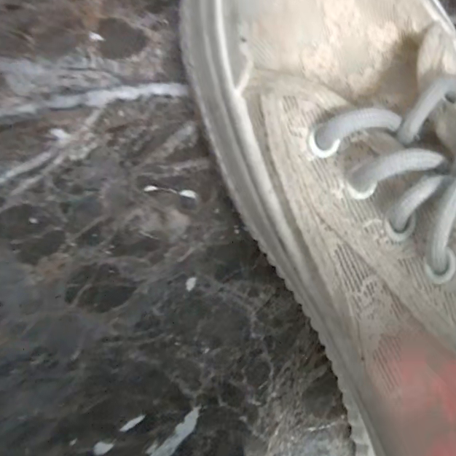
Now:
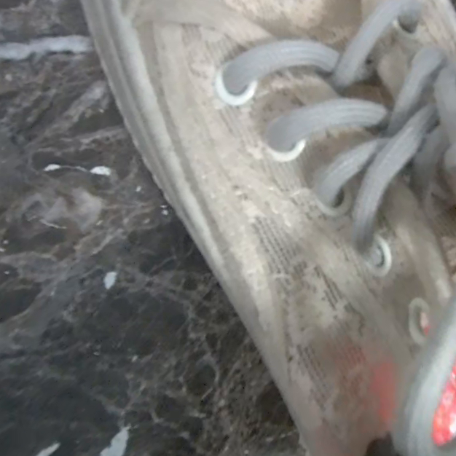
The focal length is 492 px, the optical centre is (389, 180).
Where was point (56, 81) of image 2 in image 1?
[157, 119]
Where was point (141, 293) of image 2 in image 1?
[215, 296]
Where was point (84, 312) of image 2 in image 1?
[169, 309]
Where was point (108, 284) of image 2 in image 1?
[189, 287]
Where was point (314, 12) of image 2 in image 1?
[371, 83]
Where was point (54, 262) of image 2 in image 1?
[148, 266]
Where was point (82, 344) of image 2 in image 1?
[166, 335]
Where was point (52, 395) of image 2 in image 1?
[140, 375]
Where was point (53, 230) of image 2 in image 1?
[148, 239]
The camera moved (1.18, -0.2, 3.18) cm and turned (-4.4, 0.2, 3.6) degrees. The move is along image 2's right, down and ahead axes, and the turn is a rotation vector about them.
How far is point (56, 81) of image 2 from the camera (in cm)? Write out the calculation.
In image 1: (157, 119)
Lens distortion: small, but non-square pixels can throw off triangulation
Depth ~ 14.5 cm
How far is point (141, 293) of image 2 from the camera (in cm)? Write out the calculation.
In image 1: (215, 296)
Lens distortion: small, but non-square pixels can throw off triangulation
Depth ~ 13.9 cm
